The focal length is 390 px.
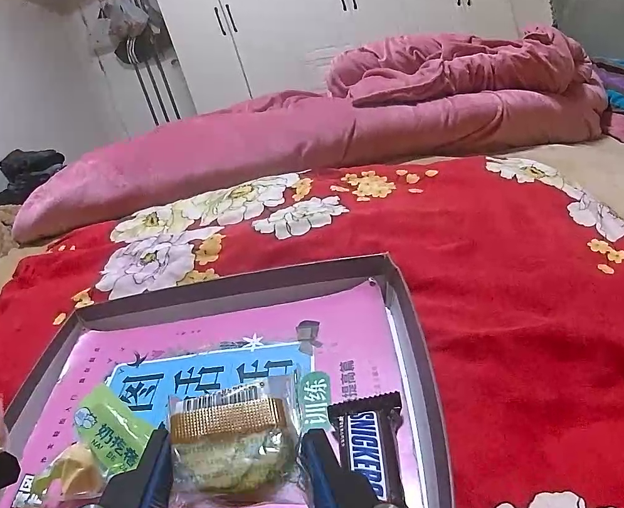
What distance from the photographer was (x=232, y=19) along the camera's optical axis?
2.235 m

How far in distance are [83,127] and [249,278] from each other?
3118 millimetres

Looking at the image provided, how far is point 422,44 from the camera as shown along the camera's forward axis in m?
0.837

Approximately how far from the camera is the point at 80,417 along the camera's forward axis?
0.671 ft

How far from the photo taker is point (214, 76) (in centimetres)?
243.2

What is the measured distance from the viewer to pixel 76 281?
17.61 inches

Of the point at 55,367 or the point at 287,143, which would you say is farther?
the point at 287,143

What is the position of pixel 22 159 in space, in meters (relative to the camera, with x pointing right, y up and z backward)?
(-1.649, 0.678, -1.786)

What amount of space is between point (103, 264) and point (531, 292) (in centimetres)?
49.1

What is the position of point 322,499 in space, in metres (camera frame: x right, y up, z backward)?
(0.005, -0.058, -0.079)

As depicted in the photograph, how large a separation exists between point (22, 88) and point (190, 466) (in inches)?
117.18

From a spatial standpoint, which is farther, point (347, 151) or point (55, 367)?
point (347, 151)

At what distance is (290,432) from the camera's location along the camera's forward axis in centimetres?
10.4

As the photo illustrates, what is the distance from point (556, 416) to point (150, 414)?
26.9cm

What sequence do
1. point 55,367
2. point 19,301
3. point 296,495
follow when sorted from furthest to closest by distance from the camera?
point 19,301
point 55,367
point 296,495

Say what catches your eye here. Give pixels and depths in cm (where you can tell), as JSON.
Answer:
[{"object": "green packet", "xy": [113, 434], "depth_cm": 20.1}, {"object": "Snickers", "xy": [367, 453], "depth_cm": 16.7}, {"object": "shallow tray", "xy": [416, 342], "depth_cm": 22.9}, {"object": "red floral bedspread", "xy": [559, 341], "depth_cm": 21.5}, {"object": "clear-wrapped cake", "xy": [234, 447]}]

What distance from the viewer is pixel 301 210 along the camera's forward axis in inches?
17.97

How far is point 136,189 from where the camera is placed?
0.643m
